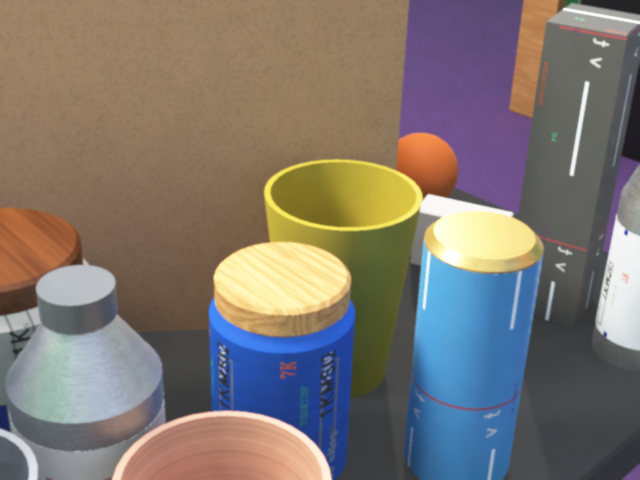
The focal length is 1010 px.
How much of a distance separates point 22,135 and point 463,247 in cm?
25.1

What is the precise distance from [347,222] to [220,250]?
0.076 metres

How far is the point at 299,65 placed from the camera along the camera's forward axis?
0.536 m

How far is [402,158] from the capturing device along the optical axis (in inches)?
28.77

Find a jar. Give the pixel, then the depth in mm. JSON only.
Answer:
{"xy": [285, 341], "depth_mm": 439}

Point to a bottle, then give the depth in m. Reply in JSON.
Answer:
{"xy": [83, 379], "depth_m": 0.384}

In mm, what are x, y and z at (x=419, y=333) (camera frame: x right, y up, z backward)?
(46, -43, -467)

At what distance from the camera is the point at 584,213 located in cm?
58.9

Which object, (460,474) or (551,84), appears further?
(551,84)

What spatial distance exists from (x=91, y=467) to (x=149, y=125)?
0.213 metres

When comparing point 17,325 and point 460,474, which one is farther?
point 460,474

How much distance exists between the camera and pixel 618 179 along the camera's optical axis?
118.08 inches

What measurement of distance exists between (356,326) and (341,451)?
0.070m

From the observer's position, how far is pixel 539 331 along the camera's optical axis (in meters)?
0.622

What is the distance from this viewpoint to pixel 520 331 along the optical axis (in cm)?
45.0

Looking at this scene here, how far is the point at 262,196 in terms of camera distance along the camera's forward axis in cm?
57.2

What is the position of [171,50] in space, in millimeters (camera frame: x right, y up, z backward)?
(-78, 99, -525)

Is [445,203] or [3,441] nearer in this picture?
[3,441]

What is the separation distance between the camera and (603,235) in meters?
0.628
